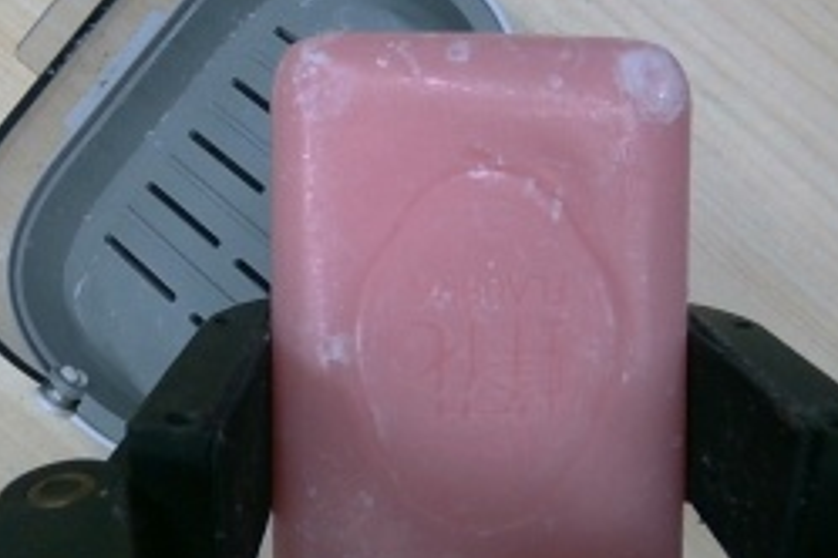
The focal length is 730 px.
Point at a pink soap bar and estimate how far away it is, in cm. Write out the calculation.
Position in the image: (482, 149)
Edge pixels: (274, 336), (684, 336)
Span in the image = 684 - 274 = 410 px
Physical span ≈ 4.8 cm
Depth = focal length × physical span / span in the image = 730 × 4.8 / 410 = 8.5 cm
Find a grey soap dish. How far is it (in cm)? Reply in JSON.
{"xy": [109, 250], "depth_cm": 18.3}
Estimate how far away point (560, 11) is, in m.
0.206
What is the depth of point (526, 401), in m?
0.083
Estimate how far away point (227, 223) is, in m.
0.183
